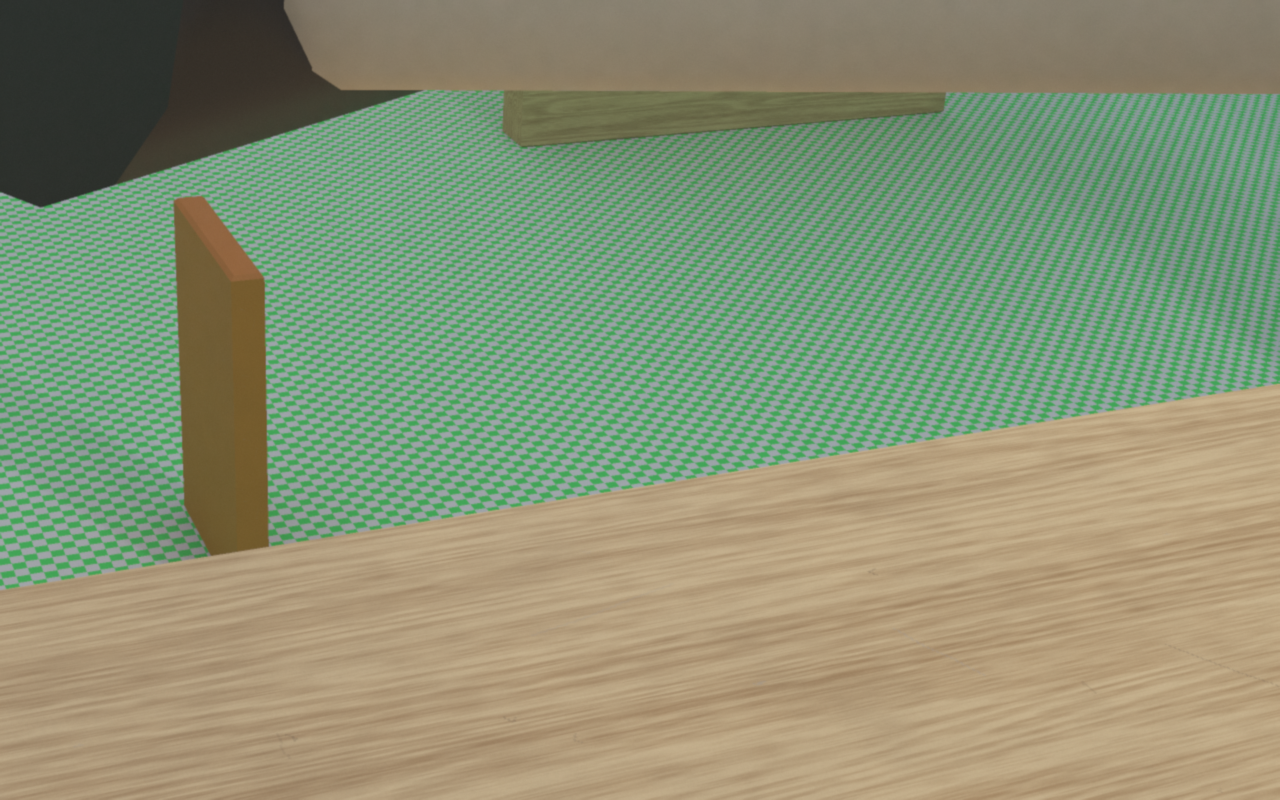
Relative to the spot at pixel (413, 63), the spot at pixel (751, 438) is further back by 2.115 meters.
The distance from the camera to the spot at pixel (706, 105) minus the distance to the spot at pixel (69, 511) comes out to 1.300 meters.
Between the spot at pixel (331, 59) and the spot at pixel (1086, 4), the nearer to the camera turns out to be the spot at pixel (1086, 4).
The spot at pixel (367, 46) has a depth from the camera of 0.310 meters.
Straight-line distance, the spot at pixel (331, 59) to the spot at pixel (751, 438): 2.118 meters.
